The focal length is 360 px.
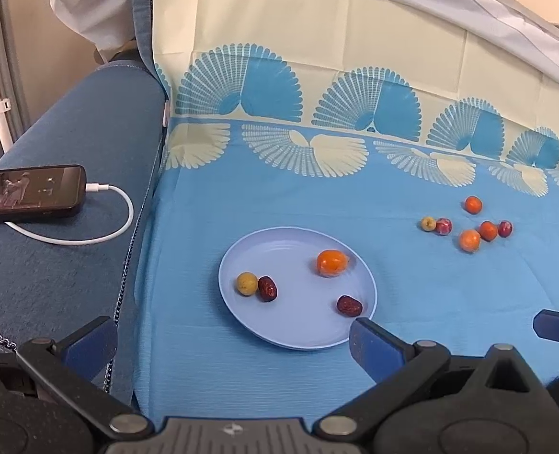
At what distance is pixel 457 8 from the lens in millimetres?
650

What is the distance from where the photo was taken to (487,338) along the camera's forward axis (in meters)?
0.420

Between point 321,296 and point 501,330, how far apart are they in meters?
0.284

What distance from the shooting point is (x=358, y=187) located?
26.08 inches

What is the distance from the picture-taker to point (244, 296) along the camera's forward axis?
0.423 m

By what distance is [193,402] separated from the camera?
0.311 meters

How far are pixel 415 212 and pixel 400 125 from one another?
275mm

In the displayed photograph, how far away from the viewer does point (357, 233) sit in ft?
1.832

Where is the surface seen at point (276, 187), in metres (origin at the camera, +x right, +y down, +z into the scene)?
(-0.005, -0.069, 0.626)

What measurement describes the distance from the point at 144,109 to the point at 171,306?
35.2 centimetres

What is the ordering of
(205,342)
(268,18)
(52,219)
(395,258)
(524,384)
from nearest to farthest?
(524,384) → (52,219) → (205,342) → (395,258) → (268,18)

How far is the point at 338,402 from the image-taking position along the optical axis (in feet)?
1.105

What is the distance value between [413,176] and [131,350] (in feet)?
2.079

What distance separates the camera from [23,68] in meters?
0.750

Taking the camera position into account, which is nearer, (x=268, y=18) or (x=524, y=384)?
(x=524, y=384)

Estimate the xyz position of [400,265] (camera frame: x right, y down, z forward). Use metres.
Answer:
(0.184, 0.057, 0.515)

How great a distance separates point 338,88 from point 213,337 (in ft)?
1.927

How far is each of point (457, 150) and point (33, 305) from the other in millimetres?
943

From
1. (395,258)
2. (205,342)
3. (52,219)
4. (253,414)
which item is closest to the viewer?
(52,219)

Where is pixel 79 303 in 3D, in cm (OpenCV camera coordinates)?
(-16.4, 6.3, 25.6)

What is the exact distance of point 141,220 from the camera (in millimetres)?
469

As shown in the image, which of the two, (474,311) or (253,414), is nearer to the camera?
(253,414)

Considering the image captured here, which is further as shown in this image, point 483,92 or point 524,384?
point 483,92
